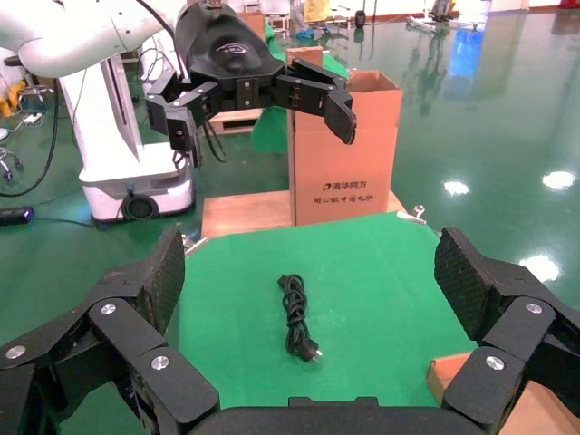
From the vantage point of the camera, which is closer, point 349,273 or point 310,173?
point 349,273

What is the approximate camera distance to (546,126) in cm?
285.0

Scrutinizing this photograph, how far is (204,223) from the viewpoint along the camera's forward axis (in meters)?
2.308

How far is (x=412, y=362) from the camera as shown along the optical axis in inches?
25.68

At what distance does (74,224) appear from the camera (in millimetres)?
2429

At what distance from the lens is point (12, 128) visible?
12.282 ft

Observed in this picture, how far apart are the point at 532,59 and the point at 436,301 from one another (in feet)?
14.284

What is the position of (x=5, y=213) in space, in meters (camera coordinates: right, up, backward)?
(-1.794, 0.025, -2.460)

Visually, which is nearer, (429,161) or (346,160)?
(346,160)

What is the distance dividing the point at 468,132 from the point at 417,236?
2.193 meters

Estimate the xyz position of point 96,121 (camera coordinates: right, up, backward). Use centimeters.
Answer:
(-104.7, 51.7, -212.4)

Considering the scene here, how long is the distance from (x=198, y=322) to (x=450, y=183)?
1892mm

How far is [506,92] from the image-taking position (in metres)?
3.474

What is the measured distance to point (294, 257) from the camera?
897mm

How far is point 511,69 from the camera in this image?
3931mm

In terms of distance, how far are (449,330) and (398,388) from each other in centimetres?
16.1

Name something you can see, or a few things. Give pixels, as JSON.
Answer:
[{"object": "power cord", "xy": [296, 317]}, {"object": "larger brown carton", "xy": [344, 149]}]

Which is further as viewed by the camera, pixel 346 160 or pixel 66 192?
pixel 66 192
